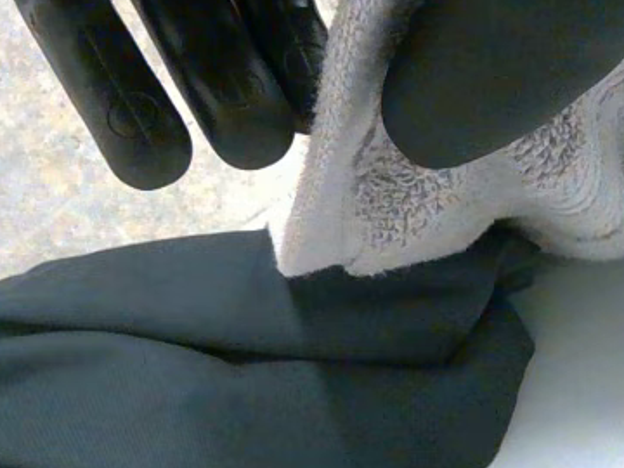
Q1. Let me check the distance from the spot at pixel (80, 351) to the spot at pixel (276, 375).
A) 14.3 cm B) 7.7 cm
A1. B) 7.7 cm

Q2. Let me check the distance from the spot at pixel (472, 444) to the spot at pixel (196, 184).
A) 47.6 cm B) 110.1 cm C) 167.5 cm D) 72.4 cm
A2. A) 47.6 cm

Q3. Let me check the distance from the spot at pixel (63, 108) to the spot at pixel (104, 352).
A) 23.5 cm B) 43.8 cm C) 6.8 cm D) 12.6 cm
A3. B) 43.8 cm

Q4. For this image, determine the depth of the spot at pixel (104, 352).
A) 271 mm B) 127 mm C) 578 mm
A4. A) 271 mm

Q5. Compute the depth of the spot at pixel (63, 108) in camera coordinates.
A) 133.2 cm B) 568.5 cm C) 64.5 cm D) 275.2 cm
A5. C) 64.5 cm

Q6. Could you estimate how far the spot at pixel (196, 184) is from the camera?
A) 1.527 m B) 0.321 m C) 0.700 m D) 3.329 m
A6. C) 0.700 m

